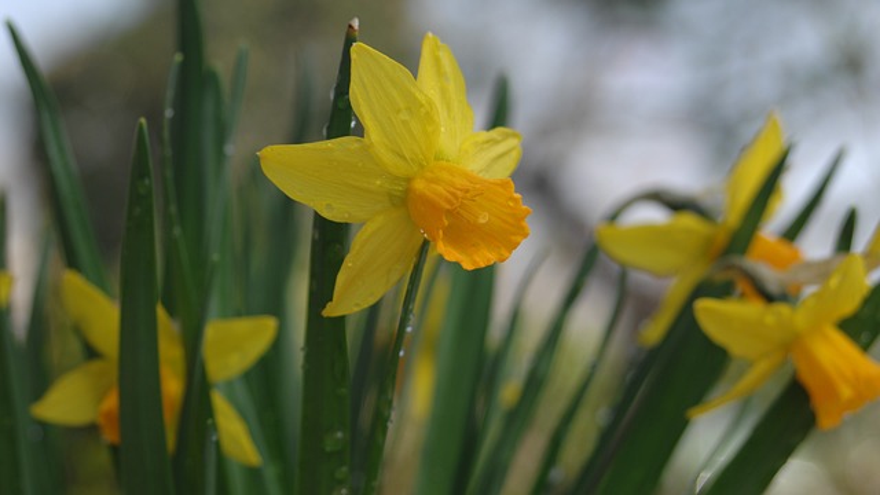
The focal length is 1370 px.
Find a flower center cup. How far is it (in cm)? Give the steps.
Pixel: (468, 215)
Edge pixels: (410, 183), (521, 241)
Apparent span = √((521 - 410)² + (241 - 183)²) = 125 px
Actual span ≈ 2.6 cm
Distance = focal length · actual span / apparent span = 1370 · 2.6 / 125 = 28.5 cm
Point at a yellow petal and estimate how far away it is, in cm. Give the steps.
Pixel: (333, 178)
Edge pixels: (260, 158), (403, 195)
Apparent span = √((403 - 260)² + (195 - 158)²) = 148 px
Actual span ≈ 3.0 cm
Distance = focal length · actual span / apparent span = 1370 · 3.0 / 148 = 27.8 cm
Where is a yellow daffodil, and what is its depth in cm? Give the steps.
Pixel: (409, 175)
Edge pixels: (378, 299), (428, 35)
Apparent span = √((428 - 378)² + (299 - 35)²) = 269 px
Actual span ≈ 5.5 cm
Distance = focal length · actual span / apparent span = 1370 · 5.5 / 269 = 28.0 cm
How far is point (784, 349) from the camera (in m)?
0.364
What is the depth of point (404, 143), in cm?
28.3
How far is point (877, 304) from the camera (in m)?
0.353
